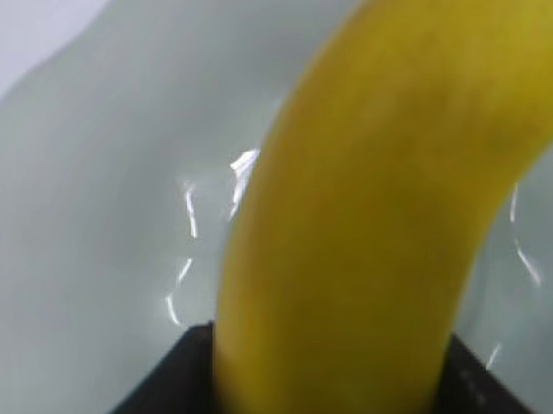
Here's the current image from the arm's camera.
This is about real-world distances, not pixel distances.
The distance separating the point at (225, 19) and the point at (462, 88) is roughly 13 cm.
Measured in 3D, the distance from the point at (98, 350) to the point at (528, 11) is 17 cm.
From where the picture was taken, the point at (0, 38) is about 24 cm away.
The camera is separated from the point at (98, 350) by 22 cm.
